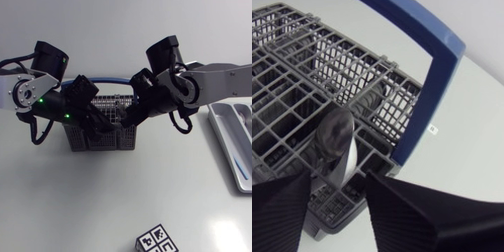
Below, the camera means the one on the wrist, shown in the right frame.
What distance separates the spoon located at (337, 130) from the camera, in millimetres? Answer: 118 millimetres, roughly.
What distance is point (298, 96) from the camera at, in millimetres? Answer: It's 155 millimetres away.
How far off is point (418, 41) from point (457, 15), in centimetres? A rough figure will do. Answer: About 47 centimetres.
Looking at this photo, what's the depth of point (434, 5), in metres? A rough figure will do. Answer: Depth: 0.49 metres.
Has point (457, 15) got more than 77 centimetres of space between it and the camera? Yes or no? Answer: No
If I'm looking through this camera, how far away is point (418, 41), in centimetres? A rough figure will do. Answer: Approximately 9 centimetres.
